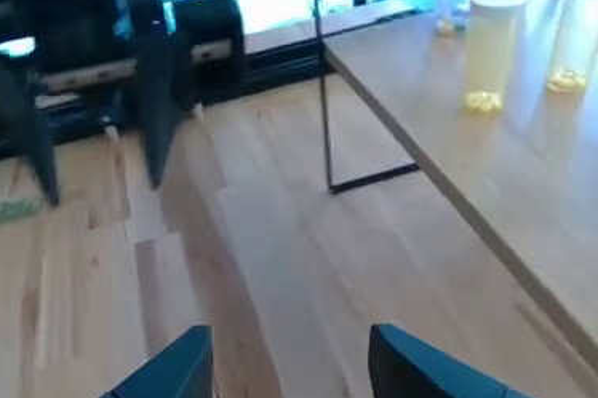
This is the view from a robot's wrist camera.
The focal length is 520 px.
What translation, sideways and vertical only, points the jaws at the white cap at (498, 2)?
a) 10.9 cm to the left / 8.3 cm up
b) 10.9 cm to the right / 8.3 cm down
c) 10.9 cm to the right / 8.3 cm up
d) 10.9 cm to the left / 8.3 cm down
c)
Question for the scene: gripper goes 7 cm ahead in its facing direction — is the white cap at (498, 2) still beyond it?
a) Yes
b) No
a)
